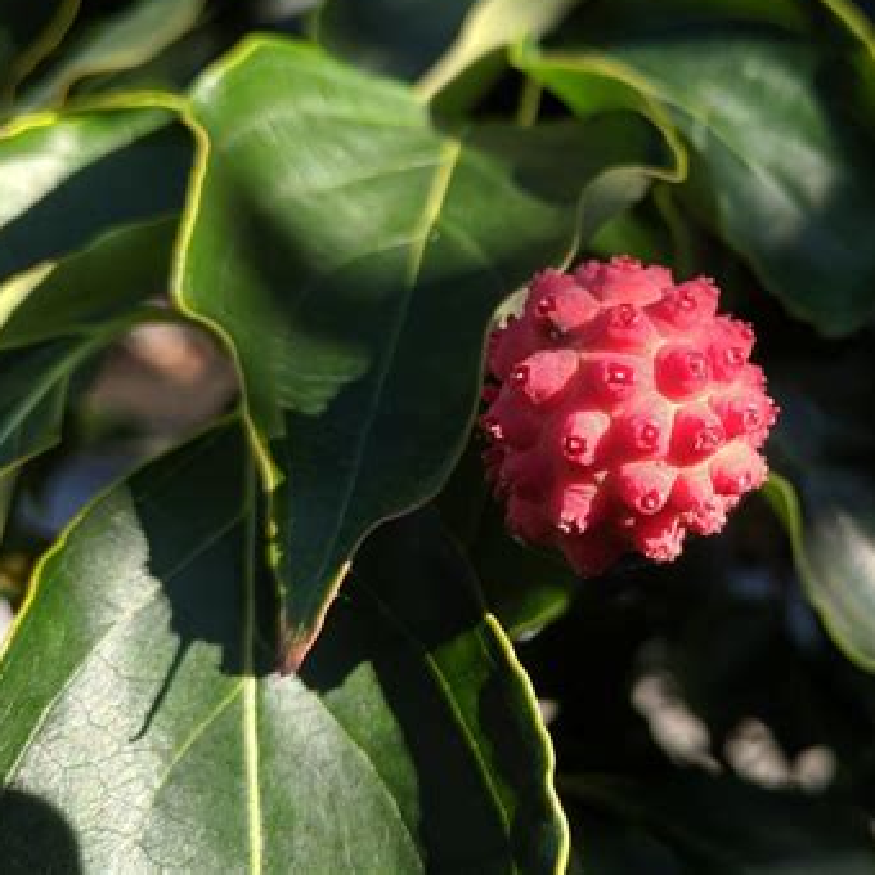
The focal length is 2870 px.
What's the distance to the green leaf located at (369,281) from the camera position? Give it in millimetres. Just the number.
215
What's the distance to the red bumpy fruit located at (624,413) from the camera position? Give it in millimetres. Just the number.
204
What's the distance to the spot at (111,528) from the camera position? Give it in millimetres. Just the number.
220
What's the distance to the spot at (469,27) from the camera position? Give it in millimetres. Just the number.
246
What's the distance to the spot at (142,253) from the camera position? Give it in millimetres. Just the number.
226
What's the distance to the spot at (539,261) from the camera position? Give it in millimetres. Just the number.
215
